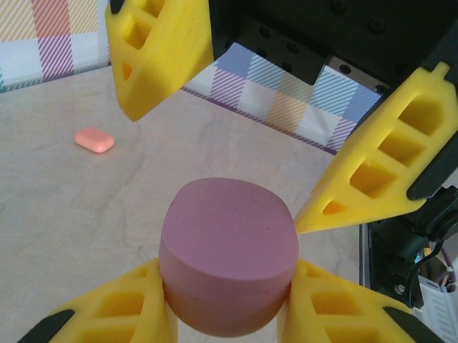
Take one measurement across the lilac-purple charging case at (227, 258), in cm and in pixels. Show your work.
True size ≈ 3.4 cm
Edges: (160, 242), (293, 274)
Apparent size = sqrt((293 - 160)^2 + (274 - 242)^2) = 137 px
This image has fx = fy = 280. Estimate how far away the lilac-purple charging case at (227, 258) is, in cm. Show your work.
Distance = focal length * true size / apparent size = 280 * 3.4 / 137 = 6.9 cm
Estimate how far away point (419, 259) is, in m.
0.441
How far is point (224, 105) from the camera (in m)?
0.804
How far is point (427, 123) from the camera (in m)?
0.085
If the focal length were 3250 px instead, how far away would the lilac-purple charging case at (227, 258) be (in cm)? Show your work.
Distance = focal length * true size / apparent size = 3250 * 3.4 / 137 = 80.7 cm
